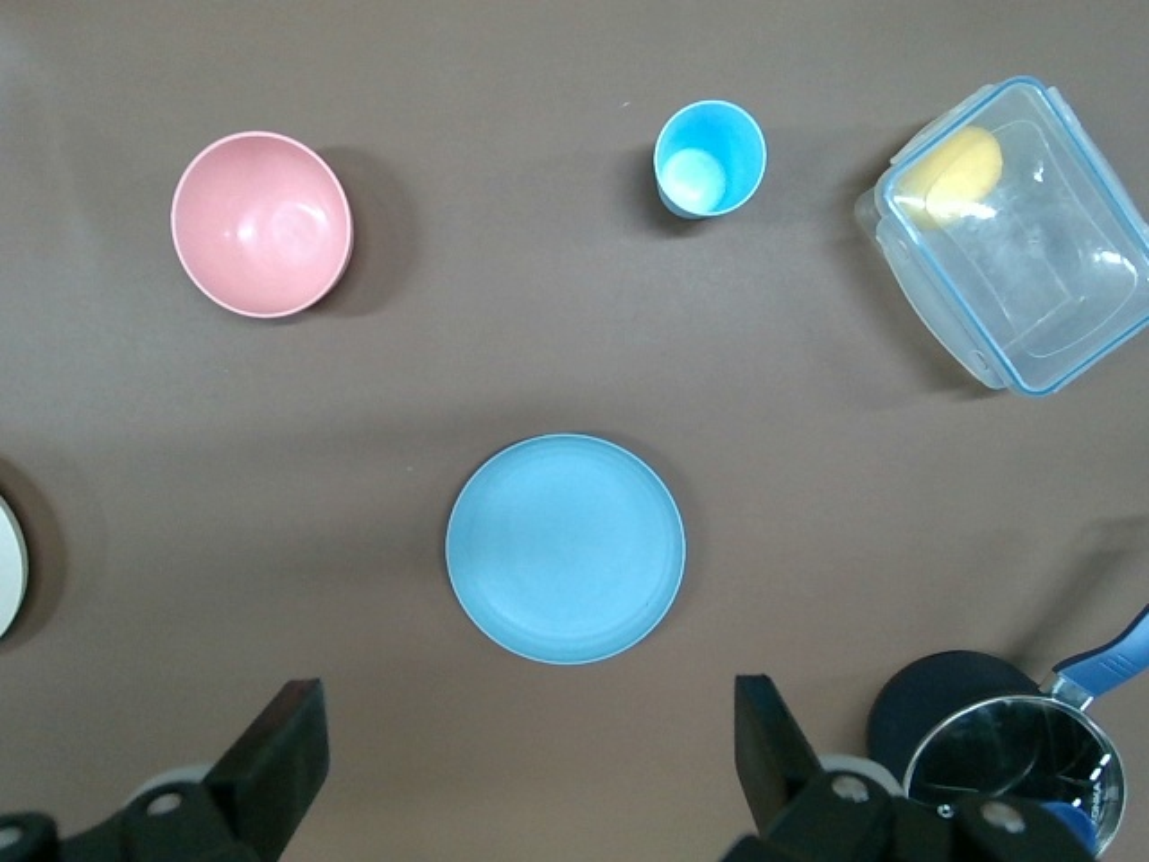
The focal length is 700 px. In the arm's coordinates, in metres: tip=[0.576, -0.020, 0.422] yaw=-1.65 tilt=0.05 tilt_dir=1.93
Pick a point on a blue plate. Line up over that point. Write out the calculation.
Blue plate: at (566, 548)
Where the gripper would land: (583, 436)
Offset right in the picture ~ -0.016 m
Offset up in the picture ~ -0.099 m
Picture right, in the arm's axes = (cos(yaw), sin(yaw)) = (cos(-1.65), sin(-1.65)) = (-0.079, -0.997)
Picture up, in the arm's axes = (-sin(yaw), cos(yaw)) = (0.997, -0.079)
Move = offset right * picture right + offset up * picture up = -0.016 * (-0.079, -0.997) + (-0.099) * (0.997, -0.079) = (-0.097, 0.024) m
Goal = tip + move = (0.576, -0.020) + (-0.097, 0.024) = (0.479, 0.004) m
Length of the move = sqrt((-0.097)**2 + 0.024**2) = 0.100 m
Lined up before the move (within 0.02 m)? 0.100 >= 0.02, so no
